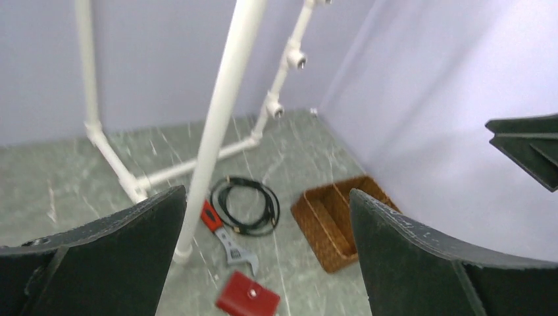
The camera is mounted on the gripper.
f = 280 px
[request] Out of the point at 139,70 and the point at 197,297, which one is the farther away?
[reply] point at 139,70
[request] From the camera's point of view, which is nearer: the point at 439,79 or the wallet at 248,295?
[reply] wallet at 248,295
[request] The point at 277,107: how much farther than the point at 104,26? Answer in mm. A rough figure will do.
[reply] 196
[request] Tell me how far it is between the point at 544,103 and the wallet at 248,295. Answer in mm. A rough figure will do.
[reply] 739
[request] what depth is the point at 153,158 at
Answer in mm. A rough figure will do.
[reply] 711
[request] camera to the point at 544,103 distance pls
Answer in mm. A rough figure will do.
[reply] 607
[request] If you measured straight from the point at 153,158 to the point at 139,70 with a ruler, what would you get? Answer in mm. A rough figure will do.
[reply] 212
